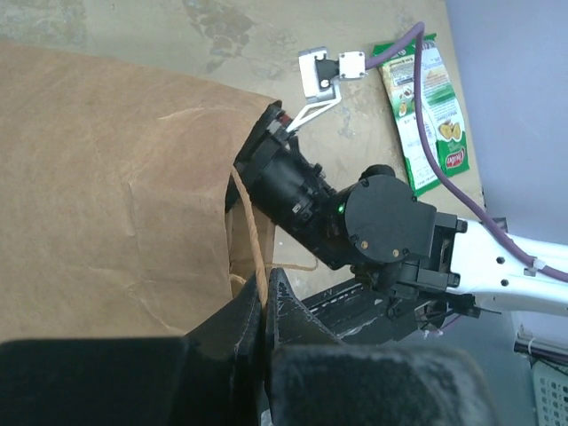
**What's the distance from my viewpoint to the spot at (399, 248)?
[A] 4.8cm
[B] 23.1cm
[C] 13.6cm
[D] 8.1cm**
B

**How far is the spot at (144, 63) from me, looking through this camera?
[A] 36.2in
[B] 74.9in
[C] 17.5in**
C

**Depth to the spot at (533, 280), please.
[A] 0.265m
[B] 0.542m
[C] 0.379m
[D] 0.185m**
A

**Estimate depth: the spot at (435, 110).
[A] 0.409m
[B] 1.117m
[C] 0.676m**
C

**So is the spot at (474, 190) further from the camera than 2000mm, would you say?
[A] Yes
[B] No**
B

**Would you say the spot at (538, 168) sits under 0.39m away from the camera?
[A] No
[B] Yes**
A

